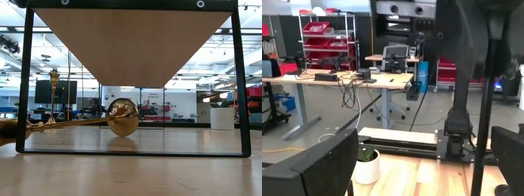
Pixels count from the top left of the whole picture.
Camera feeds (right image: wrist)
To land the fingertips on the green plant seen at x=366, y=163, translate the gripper five inches left, eleven inches down and thirteen inches forward.
